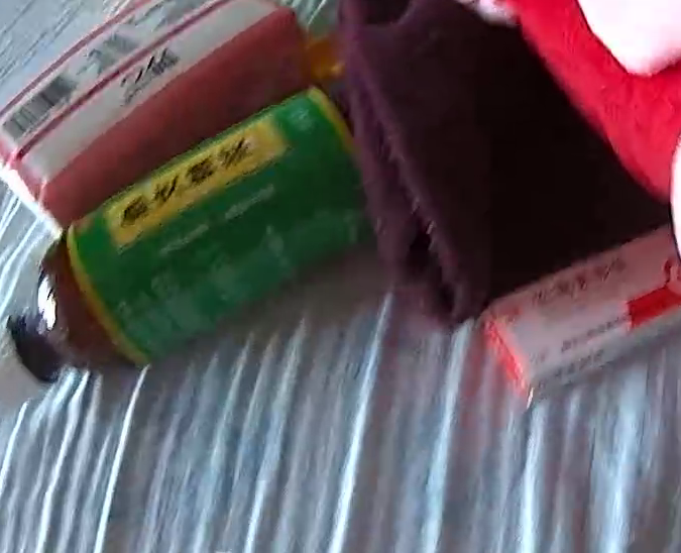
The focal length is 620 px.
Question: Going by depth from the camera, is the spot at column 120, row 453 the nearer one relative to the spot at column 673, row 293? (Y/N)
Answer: N.

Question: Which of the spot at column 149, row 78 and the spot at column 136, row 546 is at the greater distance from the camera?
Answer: The spot at column 149, row 78.

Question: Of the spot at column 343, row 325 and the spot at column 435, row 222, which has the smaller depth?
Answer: The spot at column 435, row 222.

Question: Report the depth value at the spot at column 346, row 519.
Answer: 0.159 meters.

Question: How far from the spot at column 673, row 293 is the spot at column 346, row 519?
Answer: 0.114 meters.

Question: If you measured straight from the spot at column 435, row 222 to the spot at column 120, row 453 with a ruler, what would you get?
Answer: 0.122 meters.

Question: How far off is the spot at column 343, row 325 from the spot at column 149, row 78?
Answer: 0.113 meters.

